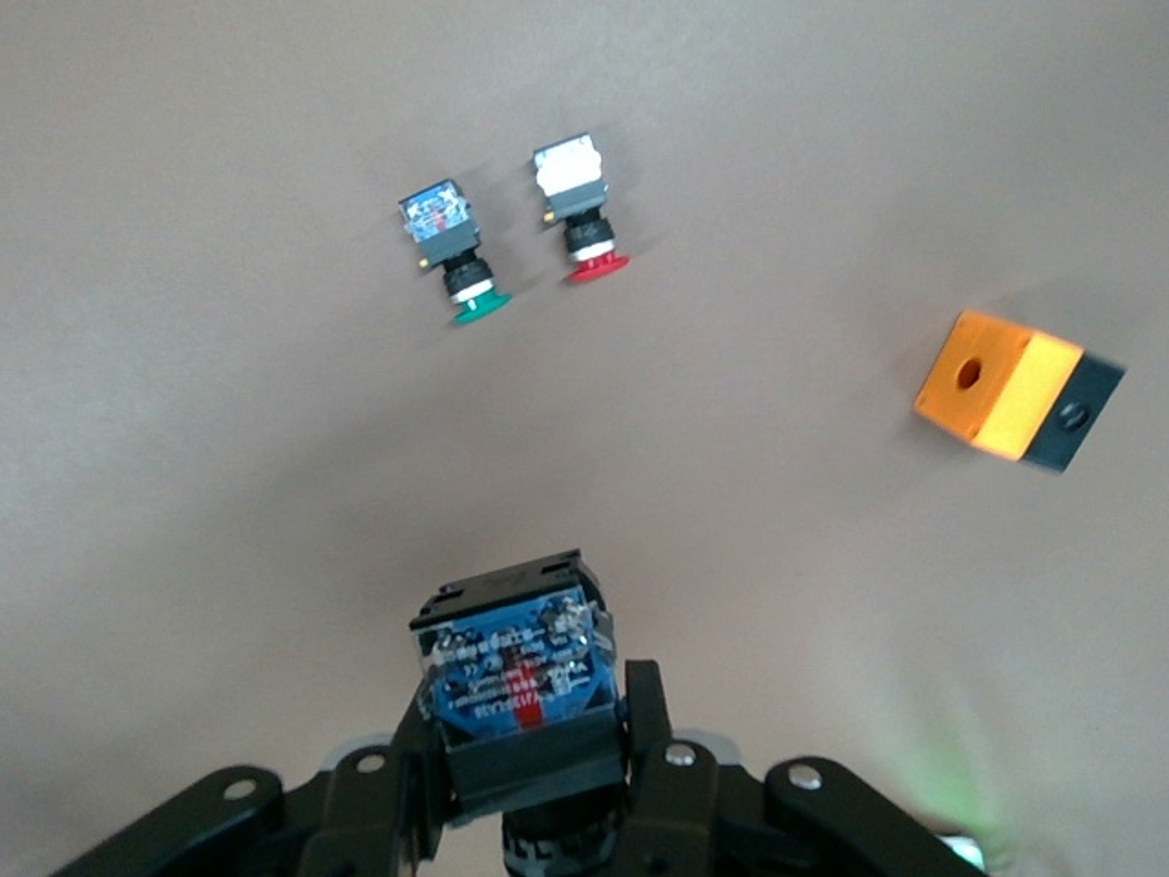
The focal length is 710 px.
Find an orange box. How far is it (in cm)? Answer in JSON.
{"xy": [1014, 388], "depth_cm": 40.5}
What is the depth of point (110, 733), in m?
0.543
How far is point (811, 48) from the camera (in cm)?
40.5
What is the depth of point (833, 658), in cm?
55.8
